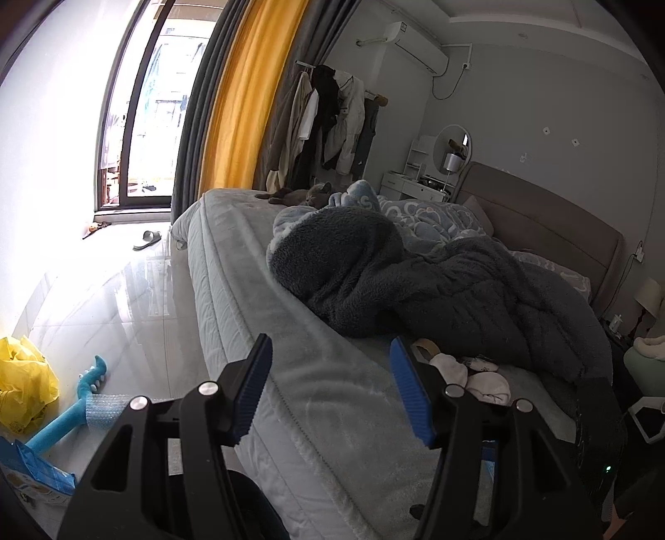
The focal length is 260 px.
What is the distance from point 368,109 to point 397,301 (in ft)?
6.511

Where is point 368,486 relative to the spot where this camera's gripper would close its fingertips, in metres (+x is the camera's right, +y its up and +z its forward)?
(0.036, -0.166, 0.048)

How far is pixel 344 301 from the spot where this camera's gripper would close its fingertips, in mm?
240

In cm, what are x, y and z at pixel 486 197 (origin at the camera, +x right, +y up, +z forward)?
(128.2, 63.4, 174.2)

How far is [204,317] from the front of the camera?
19.74 inches

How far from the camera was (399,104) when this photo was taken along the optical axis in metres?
2.131

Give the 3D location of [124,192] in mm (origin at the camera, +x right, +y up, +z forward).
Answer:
(-1681, 672, 1497)

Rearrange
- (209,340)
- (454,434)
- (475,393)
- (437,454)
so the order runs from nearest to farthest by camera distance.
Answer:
(454,434) → (437,454) → (475,393) → (209,340)

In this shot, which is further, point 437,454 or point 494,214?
point 494,214

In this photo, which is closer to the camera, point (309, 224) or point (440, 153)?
point (309, 224)

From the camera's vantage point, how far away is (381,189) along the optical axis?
99.57 inches

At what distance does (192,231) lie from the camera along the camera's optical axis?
2.936 feet

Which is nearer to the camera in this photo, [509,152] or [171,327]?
[171,327]

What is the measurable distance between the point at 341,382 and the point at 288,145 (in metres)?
1.648

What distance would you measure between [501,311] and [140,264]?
1529mm

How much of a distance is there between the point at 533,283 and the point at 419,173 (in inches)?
89.65

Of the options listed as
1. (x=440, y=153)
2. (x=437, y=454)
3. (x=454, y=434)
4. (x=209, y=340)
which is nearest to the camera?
(x=454, y=434)

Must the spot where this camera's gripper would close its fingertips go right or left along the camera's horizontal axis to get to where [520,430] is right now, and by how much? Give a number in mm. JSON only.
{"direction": "right", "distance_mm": 64}

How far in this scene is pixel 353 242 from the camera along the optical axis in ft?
1.287

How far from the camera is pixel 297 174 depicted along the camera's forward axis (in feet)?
5.655

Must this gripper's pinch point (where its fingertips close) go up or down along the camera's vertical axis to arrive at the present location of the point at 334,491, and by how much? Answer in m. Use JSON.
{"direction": "down", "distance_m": 0.167}

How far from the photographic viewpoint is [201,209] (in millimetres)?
884

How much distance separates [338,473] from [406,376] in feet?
0.583

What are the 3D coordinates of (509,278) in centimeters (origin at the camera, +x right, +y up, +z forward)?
(41.6, -0.9, 48.9)

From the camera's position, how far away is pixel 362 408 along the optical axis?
265 mm

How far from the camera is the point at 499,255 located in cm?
52.8

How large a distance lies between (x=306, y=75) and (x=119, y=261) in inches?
64.96
